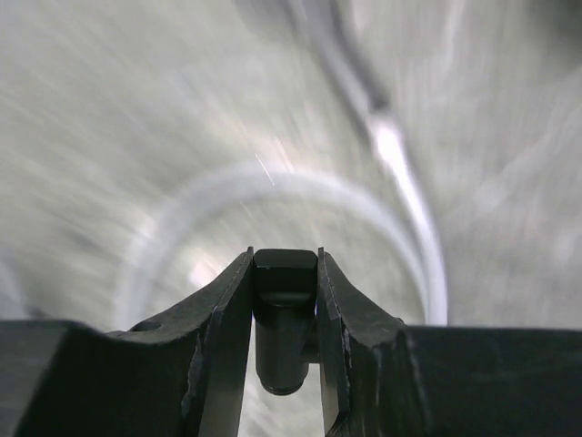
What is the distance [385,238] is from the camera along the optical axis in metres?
0.32

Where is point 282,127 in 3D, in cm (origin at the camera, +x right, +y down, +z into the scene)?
(-1.5, -8.6, 34.3)

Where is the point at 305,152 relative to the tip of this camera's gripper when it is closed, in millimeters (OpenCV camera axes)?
(12, -79, 188)

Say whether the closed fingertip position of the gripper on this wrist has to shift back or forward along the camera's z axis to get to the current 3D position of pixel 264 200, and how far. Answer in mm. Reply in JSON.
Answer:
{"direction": "forward", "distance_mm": 190}

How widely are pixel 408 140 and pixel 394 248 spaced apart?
9.9 cm

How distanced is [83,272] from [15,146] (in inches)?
6.55

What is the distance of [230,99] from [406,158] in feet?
0.59

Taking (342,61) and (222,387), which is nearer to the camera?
(222,387)

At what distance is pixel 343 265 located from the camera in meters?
0.32

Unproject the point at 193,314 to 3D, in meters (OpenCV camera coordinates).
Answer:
(-0.024, 0.023, 0.083)

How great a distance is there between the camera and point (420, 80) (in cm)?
32.7

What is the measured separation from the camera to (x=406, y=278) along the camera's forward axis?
12.27 inches

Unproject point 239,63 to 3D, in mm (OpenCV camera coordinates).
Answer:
(-58, -154, 357)

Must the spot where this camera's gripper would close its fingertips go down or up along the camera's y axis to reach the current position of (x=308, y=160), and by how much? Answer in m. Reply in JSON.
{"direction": "up", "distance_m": 0.071}

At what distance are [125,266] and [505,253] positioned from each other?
35.2 centimetres

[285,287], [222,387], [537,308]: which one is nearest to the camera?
[222,387]

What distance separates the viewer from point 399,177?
32.1cm

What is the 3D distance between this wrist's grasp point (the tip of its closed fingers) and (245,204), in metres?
0.20

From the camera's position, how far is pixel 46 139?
0.39 metres

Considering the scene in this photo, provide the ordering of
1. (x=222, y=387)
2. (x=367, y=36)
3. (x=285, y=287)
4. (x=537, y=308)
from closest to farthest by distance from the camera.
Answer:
(x=222, y=387), (x=285, y=287), (x=537, y=308), (x=367, y=36)

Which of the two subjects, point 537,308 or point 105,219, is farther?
point 105,219

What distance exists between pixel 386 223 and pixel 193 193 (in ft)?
0.61

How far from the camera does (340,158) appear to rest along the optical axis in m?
0.33

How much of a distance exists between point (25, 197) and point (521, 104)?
19.76 inches

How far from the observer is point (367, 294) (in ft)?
1.03

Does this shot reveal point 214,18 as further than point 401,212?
Yes

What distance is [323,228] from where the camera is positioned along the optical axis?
0.33 m
